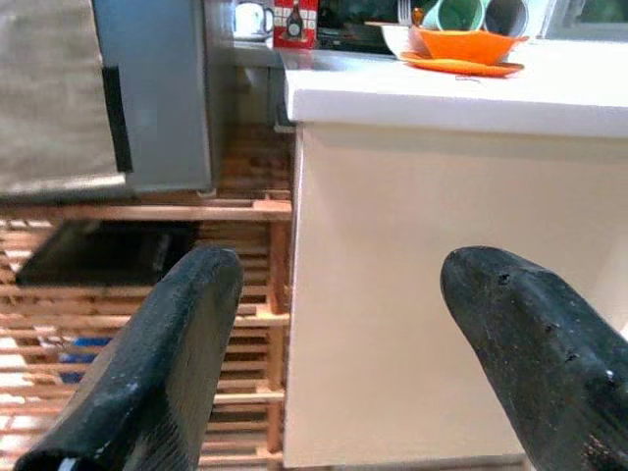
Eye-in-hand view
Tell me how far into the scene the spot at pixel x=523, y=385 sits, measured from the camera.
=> 7.3 centimeters
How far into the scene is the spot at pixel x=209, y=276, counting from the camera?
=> 8.1 centimeters
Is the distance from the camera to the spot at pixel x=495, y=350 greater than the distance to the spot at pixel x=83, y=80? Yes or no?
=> No
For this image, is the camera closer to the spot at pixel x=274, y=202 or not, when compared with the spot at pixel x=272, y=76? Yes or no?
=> Yes
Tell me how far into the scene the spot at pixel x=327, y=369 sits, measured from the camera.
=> 65.9 centimeters
